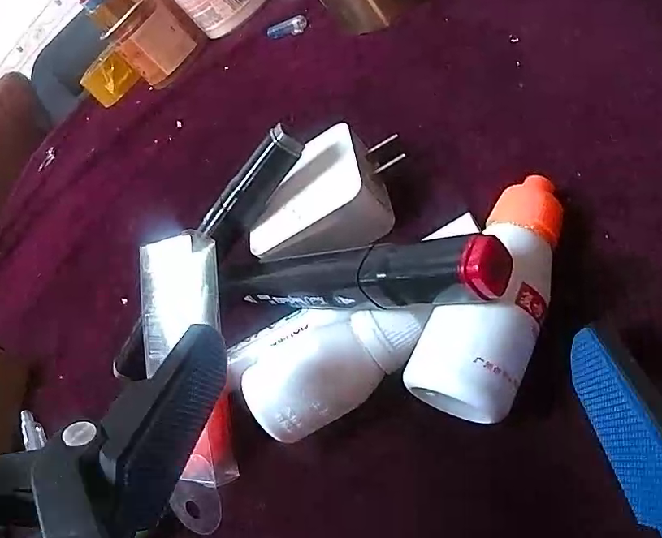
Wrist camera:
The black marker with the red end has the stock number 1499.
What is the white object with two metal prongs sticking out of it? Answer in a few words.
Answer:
A charger plug
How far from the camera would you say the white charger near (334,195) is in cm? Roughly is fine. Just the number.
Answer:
17
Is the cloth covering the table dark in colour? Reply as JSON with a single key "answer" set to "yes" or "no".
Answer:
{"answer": "yes"}
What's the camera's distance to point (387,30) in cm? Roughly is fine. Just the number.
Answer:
25
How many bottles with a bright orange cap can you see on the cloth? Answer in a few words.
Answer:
Just one
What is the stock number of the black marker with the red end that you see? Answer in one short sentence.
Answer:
Its stock number is 1499.
